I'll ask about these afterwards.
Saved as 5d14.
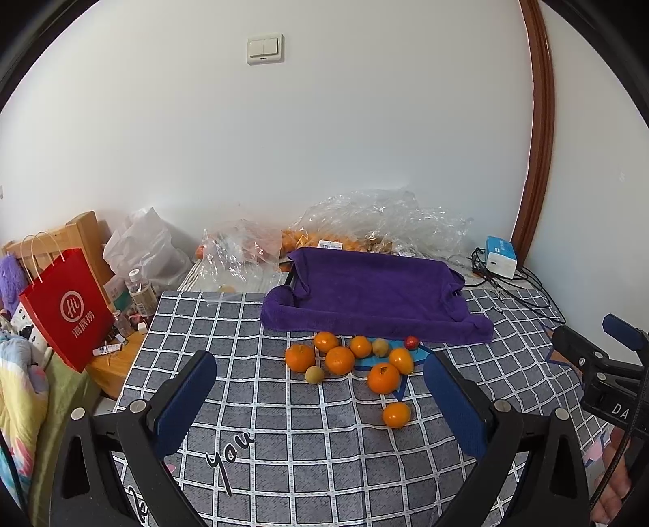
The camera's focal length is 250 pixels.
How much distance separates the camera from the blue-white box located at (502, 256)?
About 20.5 inches
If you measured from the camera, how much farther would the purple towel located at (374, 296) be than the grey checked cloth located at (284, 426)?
About 8.1 inches
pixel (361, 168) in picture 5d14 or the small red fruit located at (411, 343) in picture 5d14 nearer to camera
The small red fruit located at (411, 343) in picture 5d14
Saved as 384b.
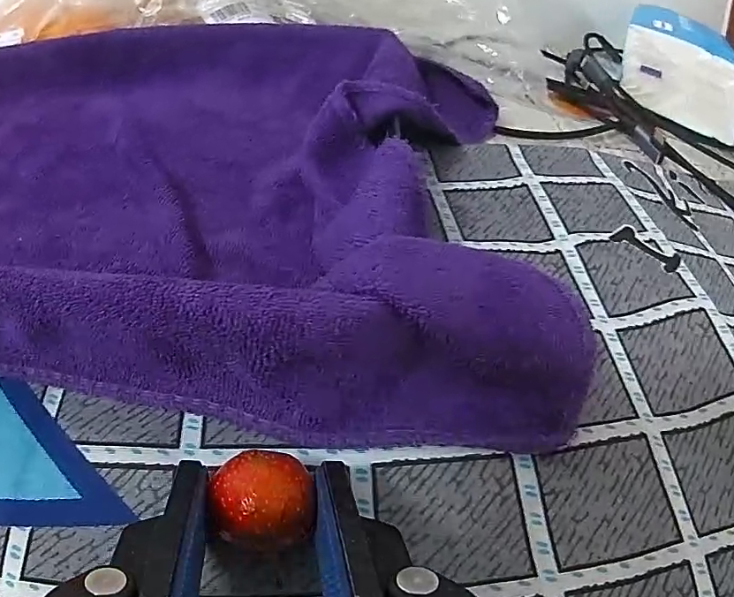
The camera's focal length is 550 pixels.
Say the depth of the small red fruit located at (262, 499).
About 4.0 inches
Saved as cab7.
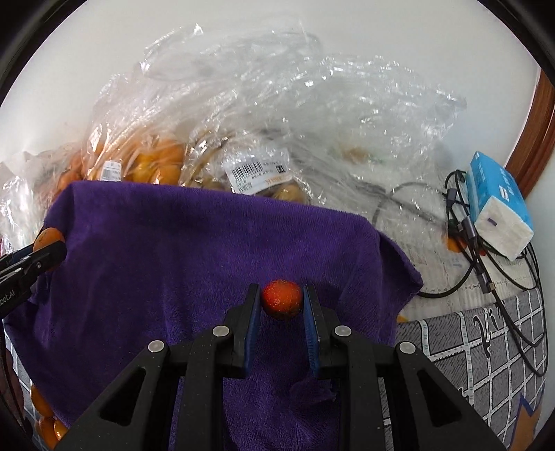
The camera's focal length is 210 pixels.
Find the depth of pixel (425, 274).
About 5.7 inches
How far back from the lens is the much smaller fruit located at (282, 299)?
About 4.2 inches
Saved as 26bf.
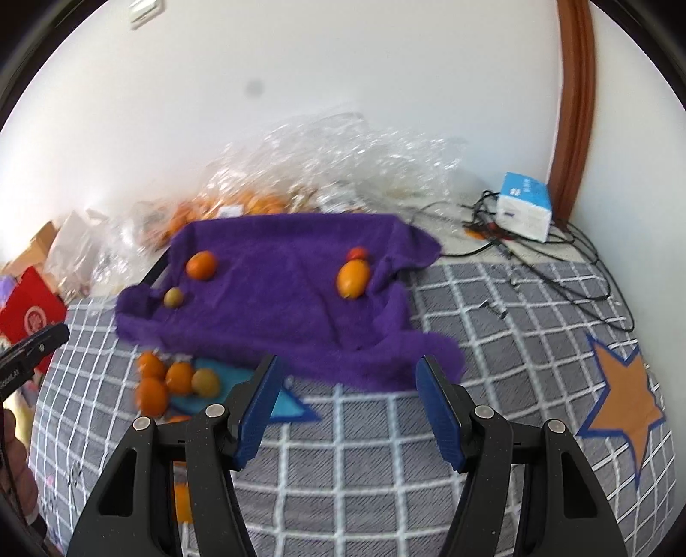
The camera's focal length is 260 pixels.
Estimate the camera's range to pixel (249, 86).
About 12.9 inches
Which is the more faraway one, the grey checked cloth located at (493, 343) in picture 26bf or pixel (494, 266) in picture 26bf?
Pixel (494, 266) in picture 26bf
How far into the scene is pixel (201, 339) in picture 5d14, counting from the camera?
About 14.2 inches
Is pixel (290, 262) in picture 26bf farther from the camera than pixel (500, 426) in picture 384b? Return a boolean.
True
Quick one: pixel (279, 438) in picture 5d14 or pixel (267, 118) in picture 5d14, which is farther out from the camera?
Pixel (267, 118) in picture 5d14
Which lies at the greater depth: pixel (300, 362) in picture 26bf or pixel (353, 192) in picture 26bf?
Pixel (353, 192) in picture 26bf
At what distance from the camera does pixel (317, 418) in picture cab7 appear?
About 3.1 inches
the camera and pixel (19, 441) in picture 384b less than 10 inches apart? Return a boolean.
True
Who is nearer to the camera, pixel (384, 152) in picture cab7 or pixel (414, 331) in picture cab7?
Pixel (414, 331) in picture cab7
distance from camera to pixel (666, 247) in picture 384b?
About 7.5 inches
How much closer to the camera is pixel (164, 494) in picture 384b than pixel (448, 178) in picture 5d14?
17.9 inches
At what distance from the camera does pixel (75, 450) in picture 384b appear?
About 4.8 inches
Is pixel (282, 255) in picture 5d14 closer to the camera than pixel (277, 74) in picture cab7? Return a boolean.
False
